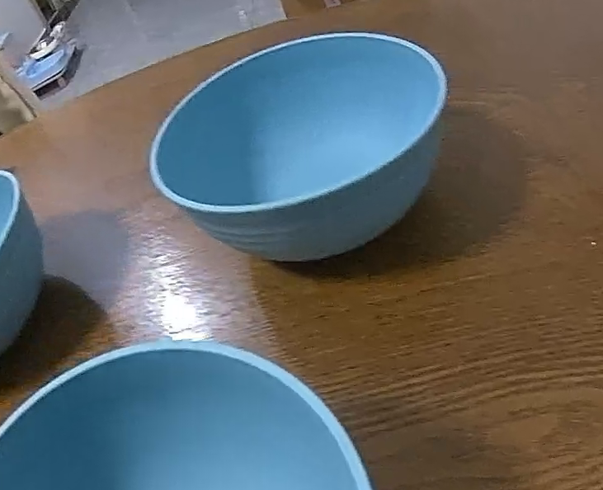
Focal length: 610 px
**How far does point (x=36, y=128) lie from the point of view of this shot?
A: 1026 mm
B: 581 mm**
B: 581 mm

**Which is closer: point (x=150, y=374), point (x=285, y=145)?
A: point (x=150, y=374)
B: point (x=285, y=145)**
A: point (x=150, y=374)

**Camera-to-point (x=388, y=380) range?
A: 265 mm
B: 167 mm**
A: 265 mm

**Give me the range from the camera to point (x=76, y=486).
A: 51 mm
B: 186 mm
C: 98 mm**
B: 186 mm

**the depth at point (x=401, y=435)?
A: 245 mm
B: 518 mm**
A: 245 mm

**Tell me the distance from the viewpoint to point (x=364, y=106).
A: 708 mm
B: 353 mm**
B: 353 mm

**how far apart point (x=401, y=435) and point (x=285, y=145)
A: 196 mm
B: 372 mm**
A: 196 mm

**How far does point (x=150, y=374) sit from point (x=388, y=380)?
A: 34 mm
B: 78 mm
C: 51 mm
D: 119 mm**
D: 119 mm

